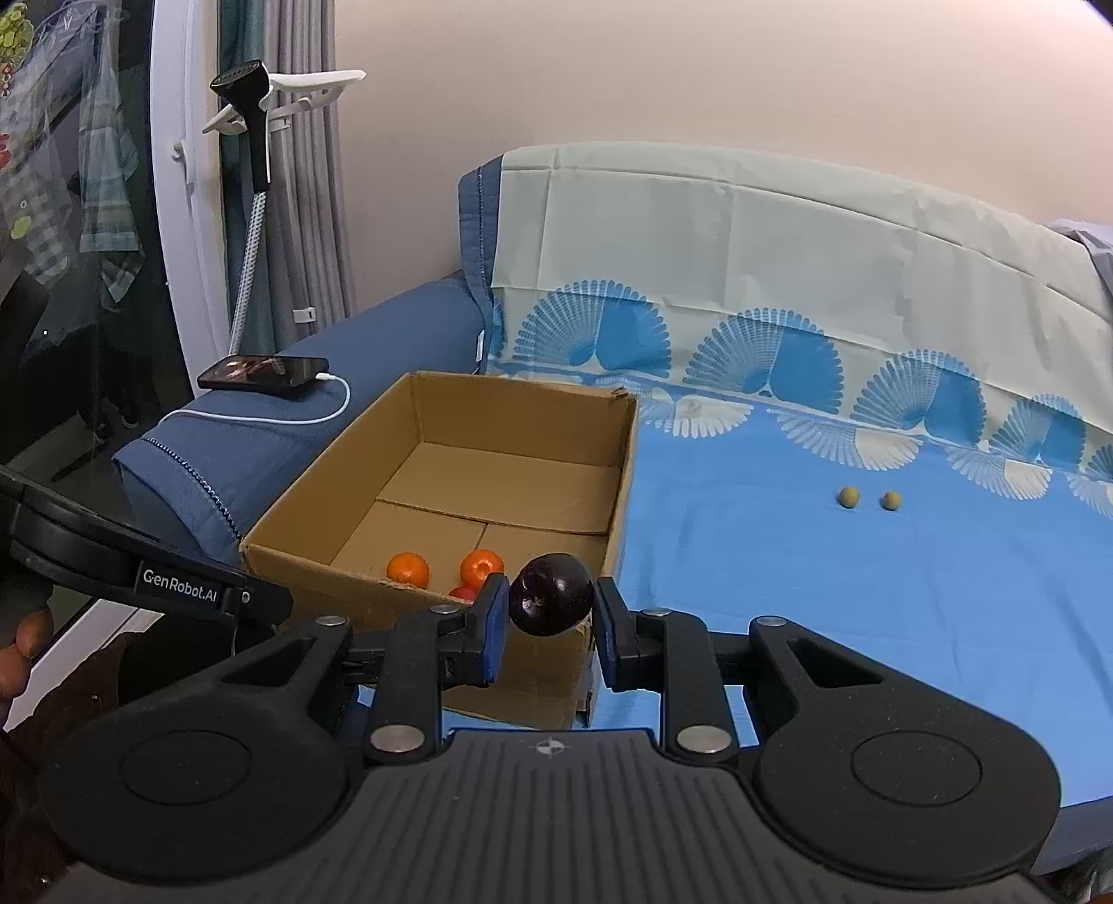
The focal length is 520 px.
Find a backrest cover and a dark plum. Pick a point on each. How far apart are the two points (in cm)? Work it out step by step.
Backrest cover: pixel (765, 244), depth ≈ 73.6 cm
Dark plum: pixel (551, 593), depth ≈ 13.4 cm
Difference in the image plane ≈ 51.9 cm
Depth difference = 73.6 − 13.4 = 60.2 cm
Total distance = √(difference in the image plane² + depth difference²) = √(51.9² + 60.2²) = 79.5 cm
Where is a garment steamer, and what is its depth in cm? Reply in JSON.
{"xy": [254, 140], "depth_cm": 69.7}
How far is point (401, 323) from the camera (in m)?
0.738
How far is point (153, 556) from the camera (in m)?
0.121
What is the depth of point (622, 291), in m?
0.830
